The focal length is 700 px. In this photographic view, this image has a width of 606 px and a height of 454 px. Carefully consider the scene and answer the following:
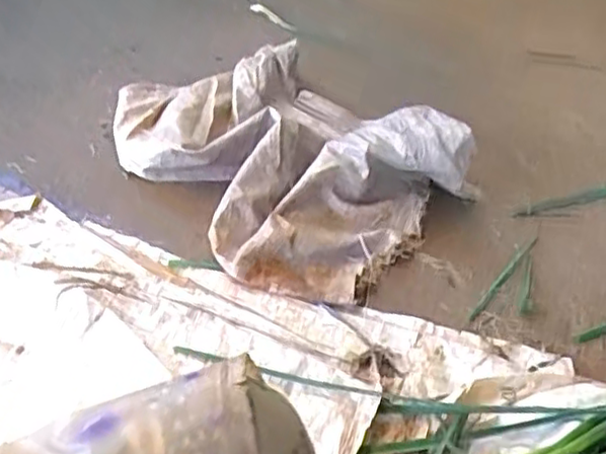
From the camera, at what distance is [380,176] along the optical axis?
3.464ft

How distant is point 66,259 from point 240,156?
31.0cm

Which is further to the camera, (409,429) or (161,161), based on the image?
(161,161)

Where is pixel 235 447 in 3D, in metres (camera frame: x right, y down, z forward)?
(-0.031, 0.102, 0.317)

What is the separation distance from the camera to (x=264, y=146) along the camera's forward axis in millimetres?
1078

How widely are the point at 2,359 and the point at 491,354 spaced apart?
0.64 metres

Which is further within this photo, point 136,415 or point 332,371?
point 332,371

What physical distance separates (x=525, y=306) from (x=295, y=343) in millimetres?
344

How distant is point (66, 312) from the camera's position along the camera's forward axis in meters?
0.91

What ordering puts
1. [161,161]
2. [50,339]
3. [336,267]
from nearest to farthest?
[50,339], [336,267], [161,161]

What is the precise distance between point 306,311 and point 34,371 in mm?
364

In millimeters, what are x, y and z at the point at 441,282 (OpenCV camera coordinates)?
(203, 81, 1025)

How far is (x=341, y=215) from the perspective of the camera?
3.524 feet

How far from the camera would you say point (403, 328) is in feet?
3.12

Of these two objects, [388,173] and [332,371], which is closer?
[332,371]

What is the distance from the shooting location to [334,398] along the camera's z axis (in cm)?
84.1

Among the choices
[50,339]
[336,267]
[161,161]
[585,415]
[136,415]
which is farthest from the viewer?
[161,161]

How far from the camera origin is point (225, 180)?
1.12m

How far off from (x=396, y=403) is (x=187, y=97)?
66.9cm

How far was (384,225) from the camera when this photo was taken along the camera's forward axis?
3.496 ft

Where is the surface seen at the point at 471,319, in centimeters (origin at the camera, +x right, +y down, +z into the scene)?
(23.8, 13.1, 98.5)

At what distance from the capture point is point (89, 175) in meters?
1.14

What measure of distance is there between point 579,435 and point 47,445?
2.035 ft
